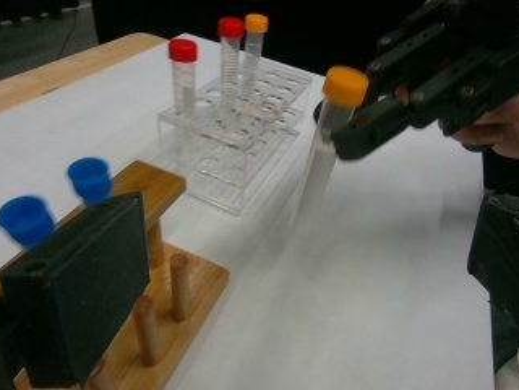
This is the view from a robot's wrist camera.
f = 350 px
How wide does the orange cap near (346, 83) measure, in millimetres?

20 millimetres

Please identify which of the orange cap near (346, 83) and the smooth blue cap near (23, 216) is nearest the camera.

the smooth blue cap

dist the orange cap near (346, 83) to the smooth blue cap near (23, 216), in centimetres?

14.4 centimetres

